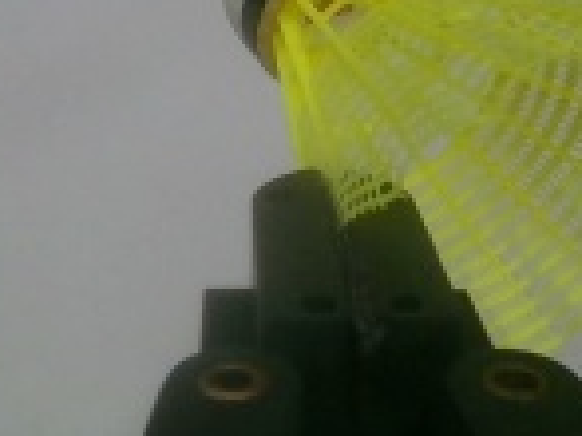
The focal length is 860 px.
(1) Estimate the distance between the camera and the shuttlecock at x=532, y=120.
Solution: Approx. 10.8 centimetres.
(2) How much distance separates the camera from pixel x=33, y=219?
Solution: Approx. 29.8 centimetres.
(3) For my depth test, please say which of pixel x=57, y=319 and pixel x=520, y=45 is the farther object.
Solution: Pixel x=57, y=319.
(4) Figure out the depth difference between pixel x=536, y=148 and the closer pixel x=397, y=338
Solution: Approx. 3.0 centimetres.
